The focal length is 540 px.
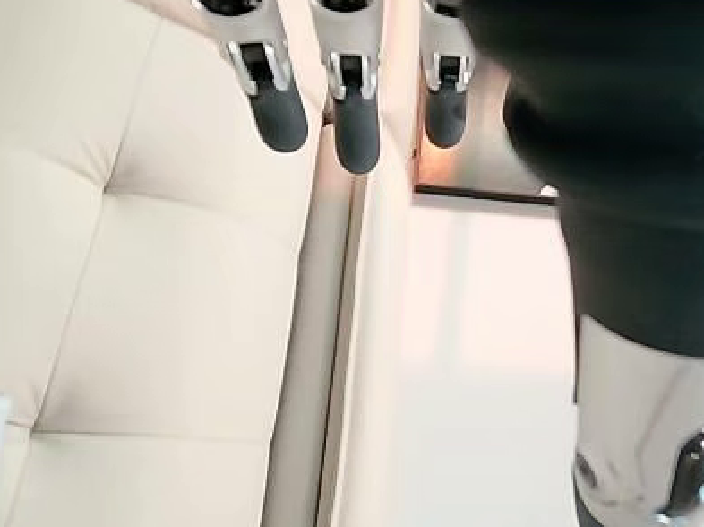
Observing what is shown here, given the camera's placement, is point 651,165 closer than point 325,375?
Yes

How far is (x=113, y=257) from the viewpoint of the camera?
0.533m

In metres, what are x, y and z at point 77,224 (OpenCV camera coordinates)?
(-0.235, -0.034, 0.528)

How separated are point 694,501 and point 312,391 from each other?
0.549 metres

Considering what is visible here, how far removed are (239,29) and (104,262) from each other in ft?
1.434

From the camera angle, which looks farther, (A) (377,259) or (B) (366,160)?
(A) (377,259)

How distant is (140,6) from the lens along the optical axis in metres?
0.624

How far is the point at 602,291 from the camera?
2.61 inches

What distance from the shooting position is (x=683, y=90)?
0.157ft

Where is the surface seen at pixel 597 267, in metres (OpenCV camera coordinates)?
(0.031, 0.000, 0.065)

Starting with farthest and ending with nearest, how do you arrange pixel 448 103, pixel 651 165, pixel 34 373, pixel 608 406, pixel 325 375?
1. pixel 325 375
2. pixel 34 373
3. pixel 448 103
4. pixel 608 406
5. pixel 651 165

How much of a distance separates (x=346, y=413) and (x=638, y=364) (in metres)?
0.549

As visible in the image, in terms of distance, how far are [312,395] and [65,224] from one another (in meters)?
0.282

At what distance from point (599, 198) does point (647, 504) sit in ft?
0.191

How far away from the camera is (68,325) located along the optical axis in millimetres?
493

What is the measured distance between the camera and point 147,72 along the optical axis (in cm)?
60.6

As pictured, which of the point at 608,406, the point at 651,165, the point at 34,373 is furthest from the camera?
the point at 34,373

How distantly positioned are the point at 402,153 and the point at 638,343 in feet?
2.354

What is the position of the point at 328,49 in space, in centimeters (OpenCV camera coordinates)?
(-0.6, -6.3, 16.4)

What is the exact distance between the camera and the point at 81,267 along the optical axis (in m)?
0.515

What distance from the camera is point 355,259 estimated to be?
0.674 m

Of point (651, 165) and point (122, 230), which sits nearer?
point (651, 165)

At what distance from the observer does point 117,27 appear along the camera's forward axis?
604mm
